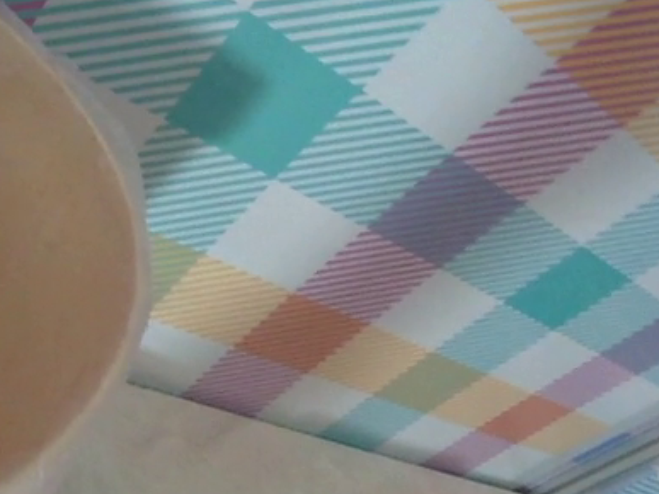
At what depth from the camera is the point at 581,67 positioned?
0.437 metres

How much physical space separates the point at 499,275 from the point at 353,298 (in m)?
0.129

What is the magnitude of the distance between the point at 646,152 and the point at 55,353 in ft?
1.415

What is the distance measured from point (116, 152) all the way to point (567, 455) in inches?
31.85

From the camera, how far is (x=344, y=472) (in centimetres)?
71.0

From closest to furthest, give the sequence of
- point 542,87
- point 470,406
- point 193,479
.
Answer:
point 542,87 → point 193,479 → point 470,406

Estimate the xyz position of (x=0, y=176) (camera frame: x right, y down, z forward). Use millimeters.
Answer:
(-147, -31, 298)

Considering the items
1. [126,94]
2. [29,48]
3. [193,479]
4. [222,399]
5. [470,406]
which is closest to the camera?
[29,48]

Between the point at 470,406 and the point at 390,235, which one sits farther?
the point at 470,406

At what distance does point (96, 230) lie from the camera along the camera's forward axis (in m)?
0.275

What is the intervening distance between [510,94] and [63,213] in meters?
0.293

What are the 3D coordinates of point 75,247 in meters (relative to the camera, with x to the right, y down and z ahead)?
(-0.107, 0.001, 0.282)

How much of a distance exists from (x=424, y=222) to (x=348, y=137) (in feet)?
0.355

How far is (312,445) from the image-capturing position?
703mm

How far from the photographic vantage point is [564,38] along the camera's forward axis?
0.418 meters

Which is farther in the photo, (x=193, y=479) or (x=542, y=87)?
(x=193, y=479)

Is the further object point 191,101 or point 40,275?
point 191,101

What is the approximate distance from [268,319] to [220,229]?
116 millimetres

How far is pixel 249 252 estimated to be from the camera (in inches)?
20.10

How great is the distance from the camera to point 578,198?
0.526m

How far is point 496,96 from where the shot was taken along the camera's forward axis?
1.453 feet

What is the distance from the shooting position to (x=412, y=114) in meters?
0.442

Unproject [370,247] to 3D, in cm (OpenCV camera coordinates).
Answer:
(3.2, 0.1, 52.9)
